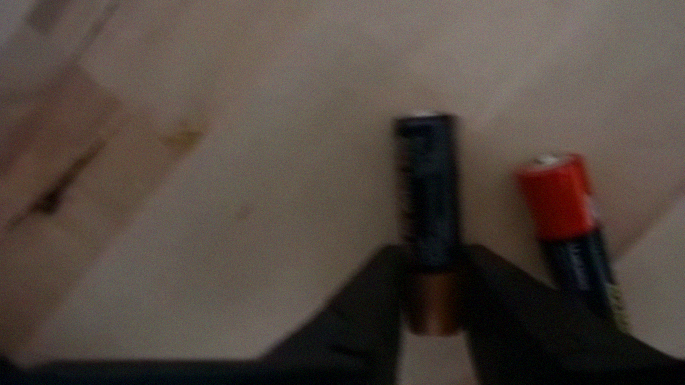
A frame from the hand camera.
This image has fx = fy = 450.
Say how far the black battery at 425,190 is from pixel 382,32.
3.7 centimetres
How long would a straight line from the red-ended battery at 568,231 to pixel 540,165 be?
1.6 centimetres
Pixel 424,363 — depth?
11.5 centimetres
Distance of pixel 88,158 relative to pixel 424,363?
9.6 centimetres
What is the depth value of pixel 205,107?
10.7 centimetres
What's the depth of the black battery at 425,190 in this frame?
9.4 centimetres
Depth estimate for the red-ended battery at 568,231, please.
9.3 centimetres
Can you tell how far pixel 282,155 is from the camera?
10.8 centimetres
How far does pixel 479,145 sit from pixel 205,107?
6.4 centimetres
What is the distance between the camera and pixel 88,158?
11.2 centimetres
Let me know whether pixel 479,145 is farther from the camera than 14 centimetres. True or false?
false
